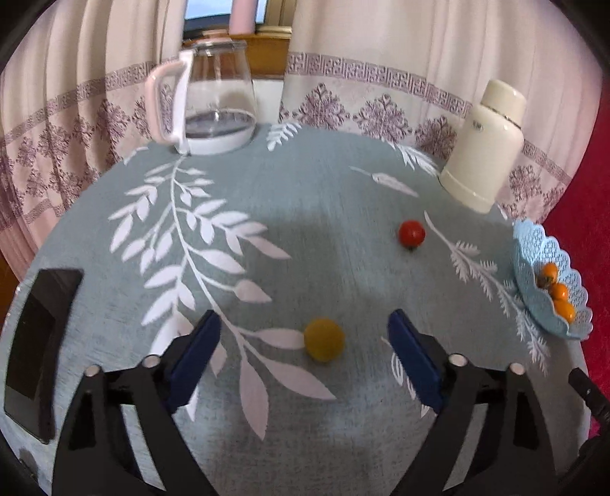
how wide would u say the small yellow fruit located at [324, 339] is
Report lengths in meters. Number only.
0.026
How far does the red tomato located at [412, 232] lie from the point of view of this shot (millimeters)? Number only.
221
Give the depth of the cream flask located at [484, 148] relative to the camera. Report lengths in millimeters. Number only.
273
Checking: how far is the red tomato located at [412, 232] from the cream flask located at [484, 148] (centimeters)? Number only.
24.6
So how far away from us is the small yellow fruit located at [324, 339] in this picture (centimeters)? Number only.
13.5
